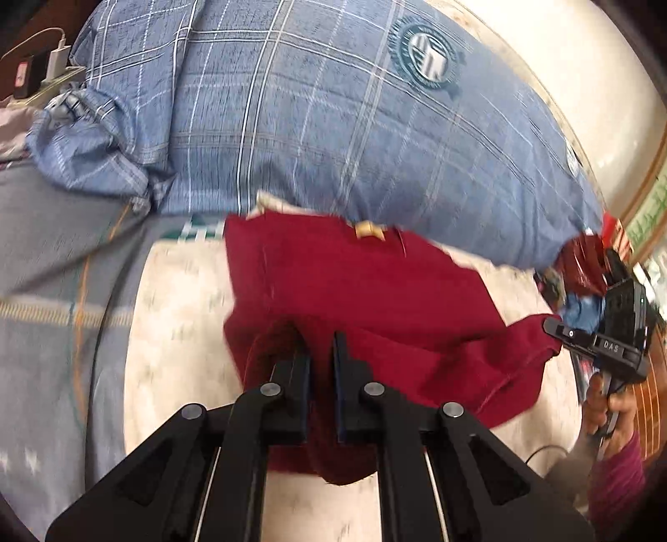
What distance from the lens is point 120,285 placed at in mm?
213

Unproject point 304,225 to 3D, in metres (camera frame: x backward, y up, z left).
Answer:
(-0.321, 0.061, 0.022)

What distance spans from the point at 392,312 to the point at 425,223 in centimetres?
23.8

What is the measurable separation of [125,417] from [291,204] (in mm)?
327

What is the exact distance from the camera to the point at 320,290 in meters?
0.241

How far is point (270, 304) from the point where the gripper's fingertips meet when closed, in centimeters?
9.2

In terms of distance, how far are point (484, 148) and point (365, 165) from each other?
0.255 meters

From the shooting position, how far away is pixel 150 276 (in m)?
0.230

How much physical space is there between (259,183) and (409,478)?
0.348 meters

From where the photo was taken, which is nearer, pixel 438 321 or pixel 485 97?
pixel 438 321

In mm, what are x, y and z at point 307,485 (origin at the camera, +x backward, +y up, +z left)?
(-145, -159, 10)

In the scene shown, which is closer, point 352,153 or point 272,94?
point 272,94

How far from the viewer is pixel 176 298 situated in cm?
22.1

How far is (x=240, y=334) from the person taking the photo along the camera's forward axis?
198mm

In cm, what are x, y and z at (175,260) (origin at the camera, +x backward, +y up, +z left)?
(-25.2, 1.5, 16.2)

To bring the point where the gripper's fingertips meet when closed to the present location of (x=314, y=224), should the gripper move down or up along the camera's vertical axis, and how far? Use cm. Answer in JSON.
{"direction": "up", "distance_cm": 10.0}

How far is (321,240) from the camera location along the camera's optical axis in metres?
0.302

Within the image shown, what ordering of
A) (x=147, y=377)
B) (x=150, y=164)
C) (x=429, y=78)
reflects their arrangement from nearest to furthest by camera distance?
(x=147, y=377) → (x=150, y=164) → (x=429, y=78)

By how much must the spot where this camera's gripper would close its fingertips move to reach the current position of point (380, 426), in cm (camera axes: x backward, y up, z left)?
(6.4, -1.1, -1.8)

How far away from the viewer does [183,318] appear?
210mm

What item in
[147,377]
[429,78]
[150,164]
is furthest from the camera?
[429,78]

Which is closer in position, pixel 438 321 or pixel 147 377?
pixel 147 377

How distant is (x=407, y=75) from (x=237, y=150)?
27.3 centimetres

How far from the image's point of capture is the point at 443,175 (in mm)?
382

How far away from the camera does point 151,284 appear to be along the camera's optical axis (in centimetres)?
22.4

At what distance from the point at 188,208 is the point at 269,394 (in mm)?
324

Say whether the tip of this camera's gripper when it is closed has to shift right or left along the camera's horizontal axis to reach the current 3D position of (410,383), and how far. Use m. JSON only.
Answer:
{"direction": "right", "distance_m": 0.082}
